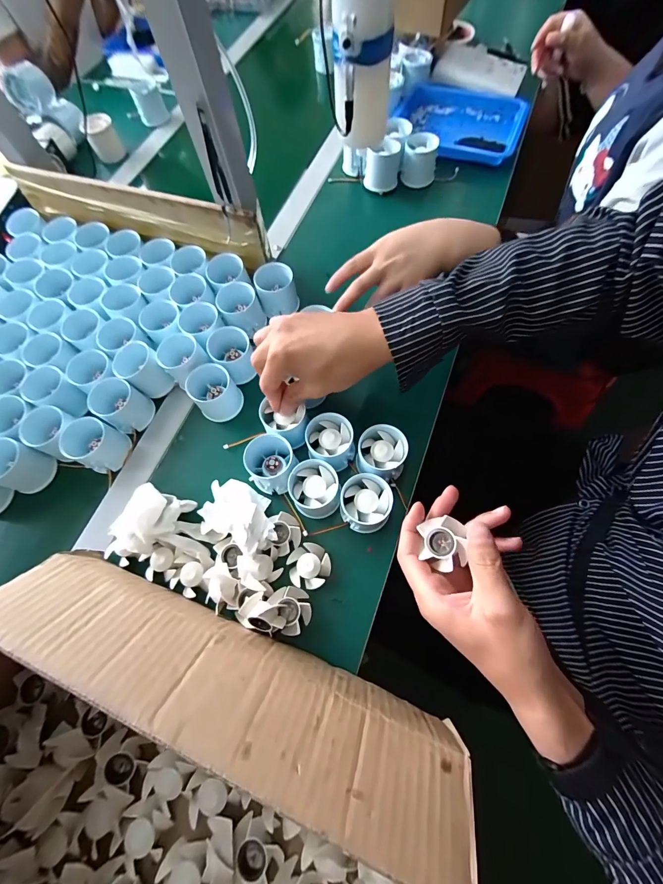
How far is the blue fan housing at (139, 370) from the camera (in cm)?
43.4
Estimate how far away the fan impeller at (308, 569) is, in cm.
35.7
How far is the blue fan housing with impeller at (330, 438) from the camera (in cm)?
38.7
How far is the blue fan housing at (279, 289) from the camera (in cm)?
47.4
